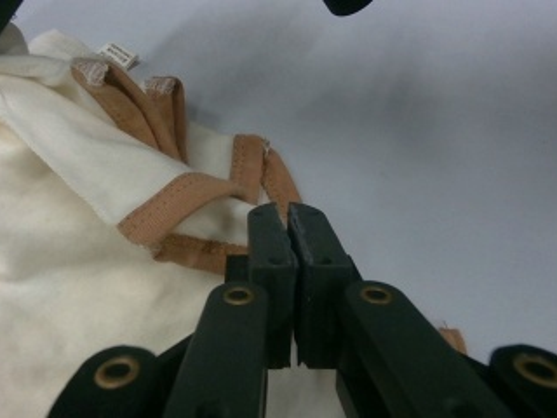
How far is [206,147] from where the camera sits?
0.15m

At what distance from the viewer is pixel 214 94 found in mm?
170

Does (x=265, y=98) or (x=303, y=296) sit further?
(x=265, y=98)

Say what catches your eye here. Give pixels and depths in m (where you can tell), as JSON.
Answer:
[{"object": "small white label", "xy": [119, 54]}, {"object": "brown strap", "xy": [183, 194], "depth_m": 0.103}]

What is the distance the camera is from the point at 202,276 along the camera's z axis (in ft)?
0.35

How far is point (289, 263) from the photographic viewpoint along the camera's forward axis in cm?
7.7

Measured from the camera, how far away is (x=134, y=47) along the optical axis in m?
0.18

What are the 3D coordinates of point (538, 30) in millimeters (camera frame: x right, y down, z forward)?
(146, -101, 223)

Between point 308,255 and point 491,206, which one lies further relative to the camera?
point 491,206

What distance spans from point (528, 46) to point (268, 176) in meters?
0.17

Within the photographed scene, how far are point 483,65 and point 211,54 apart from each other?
13.9 centimetres

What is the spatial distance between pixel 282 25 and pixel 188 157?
0.336 feet

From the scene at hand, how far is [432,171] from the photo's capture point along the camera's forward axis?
0.529ft

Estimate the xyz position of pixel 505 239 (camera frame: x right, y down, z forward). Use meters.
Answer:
(0.086, 0.012, 0.149)

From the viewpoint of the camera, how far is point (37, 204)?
0.12 meters

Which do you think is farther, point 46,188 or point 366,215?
point 366,215

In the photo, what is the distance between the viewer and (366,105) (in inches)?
6.97

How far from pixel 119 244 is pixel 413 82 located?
15.5 centimetres
